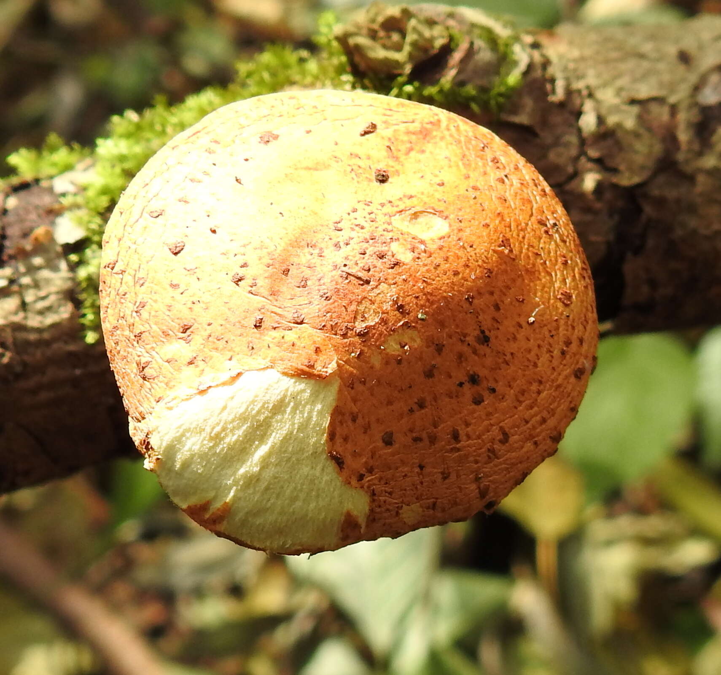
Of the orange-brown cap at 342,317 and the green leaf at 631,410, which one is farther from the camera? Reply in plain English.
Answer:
Checking the green leaf at 631,410 against the orange-brown cap at 342,317, the farther from the camera turns out to be the green leaf.
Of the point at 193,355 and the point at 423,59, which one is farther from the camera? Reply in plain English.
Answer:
Checking the point at 423,59 against the point at 193,355, the farther from the camera turns out to be the point at 423,59.
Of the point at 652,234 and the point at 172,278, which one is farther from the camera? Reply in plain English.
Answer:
Checking the point at 172,278 against the point at 652,234, the farther from the camera turns out to be the point at 652,234.
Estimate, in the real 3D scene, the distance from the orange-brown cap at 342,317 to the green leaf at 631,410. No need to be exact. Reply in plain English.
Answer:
The direct distance between the orange-brown cap at 342,317 and the green leaf at 631,410 works out to 3 in.
